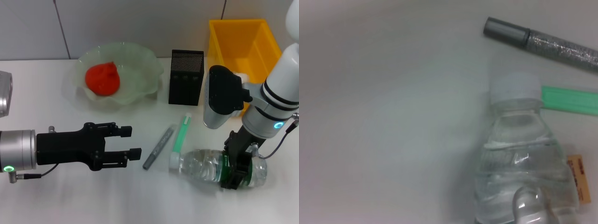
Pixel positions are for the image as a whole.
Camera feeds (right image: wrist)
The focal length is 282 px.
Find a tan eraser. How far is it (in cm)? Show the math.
Pixel: (579, 179)
Edge pixels: (574, 155), (584, 204)
Apparent size = sqrt((584 - 574)**2 + (204 - 155)**2) = 50 px
Physical size ~ 3.2 cm
Distance from the camera = focal length * physical size / apparent size = 282 * 3.2 / 50 = 18.0 cm
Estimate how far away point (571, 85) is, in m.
0.209
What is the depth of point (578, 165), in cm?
19.0
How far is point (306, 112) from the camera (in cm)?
21.5
